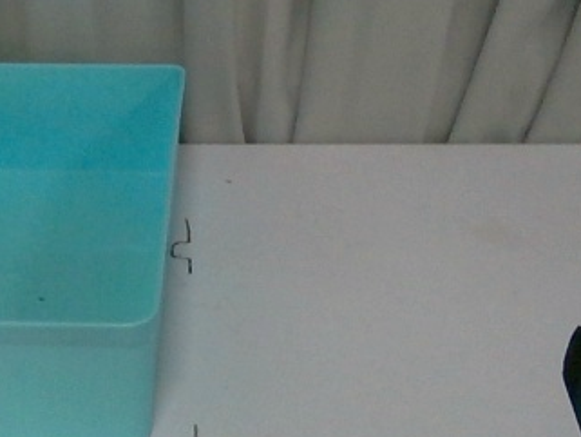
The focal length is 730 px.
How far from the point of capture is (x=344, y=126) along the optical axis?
0.65m

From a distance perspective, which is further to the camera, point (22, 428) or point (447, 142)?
point (447, 142)

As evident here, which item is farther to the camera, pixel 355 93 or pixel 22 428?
pixel 355 93

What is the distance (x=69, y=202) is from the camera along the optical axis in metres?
0.58

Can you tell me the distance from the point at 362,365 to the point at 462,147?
330 millimetres

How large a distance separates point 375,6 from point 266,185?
0.589 ft

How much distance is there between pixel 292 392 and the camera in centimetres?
44.5

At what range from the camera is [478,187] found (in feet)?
2.25

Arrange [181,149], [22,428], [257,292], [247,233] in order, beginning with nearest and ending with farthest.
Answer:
1. [22,428]
2. [257,292]
3. [247,233]
4. [181,149]

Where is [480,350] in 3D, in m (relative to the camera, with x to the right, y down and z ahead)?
(0.122, 0.086, 0.494)

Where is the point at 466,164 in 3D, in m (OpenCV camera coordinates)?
(0.165, -0.053, 0.713)

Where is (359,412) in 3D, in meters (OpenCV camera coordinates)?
(0.039, 0.113, 0.438)

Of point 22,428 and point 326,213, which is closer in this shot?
point 22,428

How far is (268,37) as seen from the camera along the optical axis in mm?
592

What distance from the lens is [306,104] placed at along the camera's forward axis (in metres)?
0.63

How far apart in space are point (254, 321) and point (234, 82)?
0.706 ft

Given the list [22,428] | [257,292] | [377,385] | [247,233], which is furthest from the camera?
[247,233]

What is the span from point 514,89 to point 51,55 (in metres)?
0.41

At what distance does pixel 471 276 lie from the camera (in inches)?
22.20

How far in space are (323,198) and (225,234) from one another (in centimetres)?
10.6

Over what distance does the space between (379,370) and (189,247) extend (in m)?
0.18

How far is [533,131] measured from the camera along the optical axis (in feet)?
2.24

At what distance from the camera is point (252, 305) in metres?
0.51
